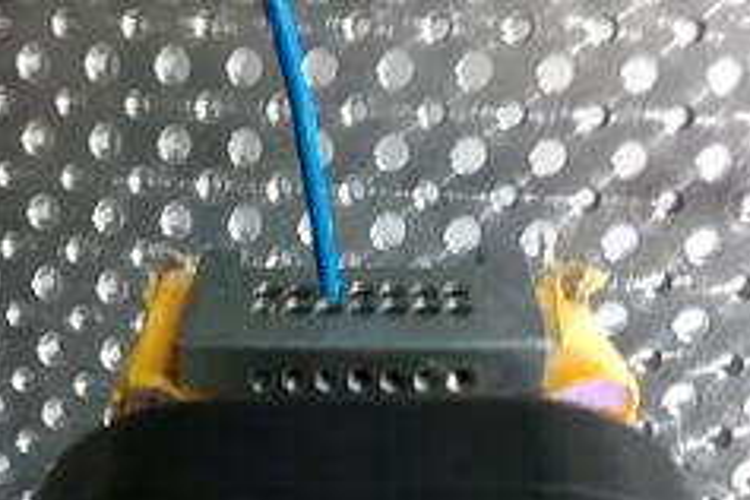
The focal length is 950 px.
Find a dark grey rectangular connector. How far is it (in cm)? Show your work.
Pixel: (431, 330)
Edges: (185, 322), (542, 322)
Size in the image = 542 - 185 = 357 px
Actual size ≈ 4.3 cm
Depth = focal length · actual size / size in the image = 950 · 4.3 / 357 = 11.4 cm
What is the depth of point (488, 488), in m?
0.08
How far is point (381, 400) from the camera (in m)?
0.09
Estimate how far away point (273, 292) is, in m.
0.12
